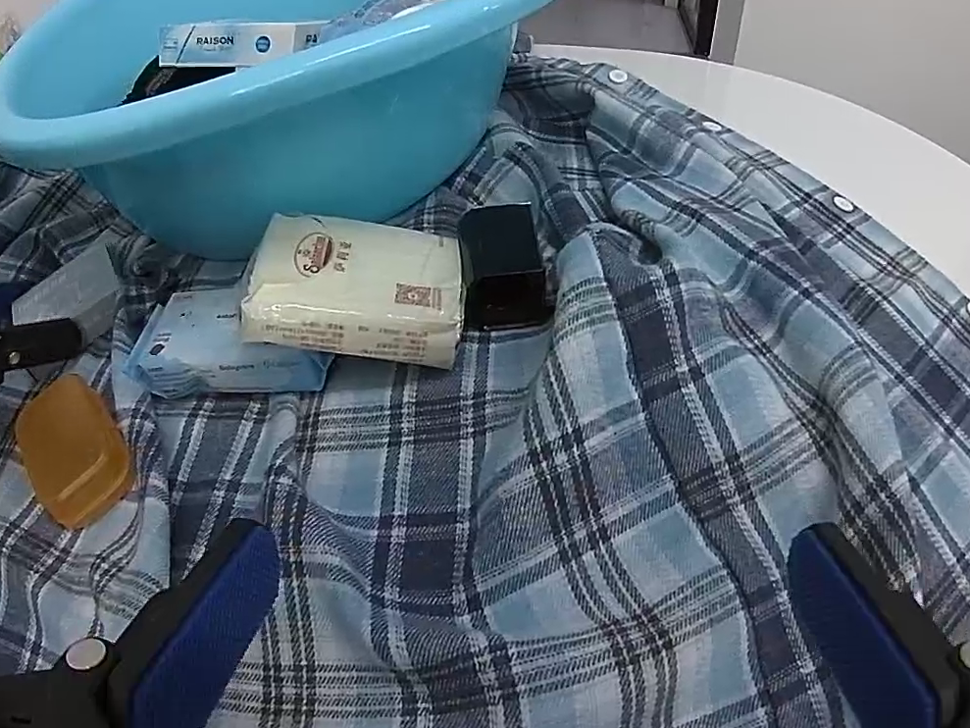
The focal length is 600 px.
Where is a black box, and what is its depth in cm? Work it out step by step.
Location: (501, 279)
Opposite edges: (499, 205), (510, 328)
Apparent size = √((510 - 499)² + (328 - 205)²) = 123 px
Physical size ≈ 4.8 cm
Depth = focal length · physical size / apparent size = 600 · 4.8 / 123 = 23.4 cm
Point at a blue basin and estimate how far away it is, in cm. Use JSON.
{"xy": [298, 87], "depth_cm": 14.9}
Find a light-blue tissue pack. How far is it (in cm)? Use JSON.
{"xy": [220, 352], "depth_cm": 19.4}
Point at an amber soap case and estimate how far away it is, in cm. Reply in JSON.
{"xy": [73, 450], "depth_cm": 16.9}
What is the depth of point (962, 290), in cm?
26.4
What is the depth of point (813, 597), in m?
0.091
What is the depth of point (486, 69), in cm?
23.3
